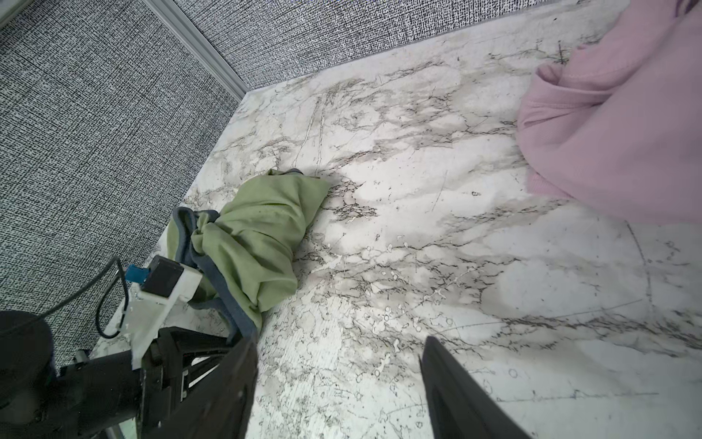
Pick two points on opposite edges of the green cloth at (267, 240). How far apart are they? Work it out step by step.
Real span ≈ 16.1 cm
Edges: (223, 276), (326, 194)
Apparent span = √((326 - 223)² + (276 - 194)²) = 132 px
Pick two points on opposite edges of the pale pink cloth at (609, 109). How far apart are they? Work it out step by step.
Real span ≈ 13.8 cm
Edges: (609, 31), (609, 213)
Apparent span = 213 - 31 = 182 px
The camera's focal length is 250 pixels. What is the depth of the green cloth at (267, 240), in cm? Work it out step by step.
Distance = focal length · real span / apparent span = 250 · 16.1 / 132 = 30.5 cm
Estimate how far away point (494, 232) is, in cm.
23.8
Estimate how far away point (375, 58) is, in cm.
47.2
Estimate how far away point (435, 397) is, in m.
0.083
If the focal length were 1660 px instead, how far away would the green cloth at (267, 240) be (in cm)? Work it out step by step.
Distance = focal length · real span / apparent span = 1660 · 16.1 / 132 = 202.5 cm
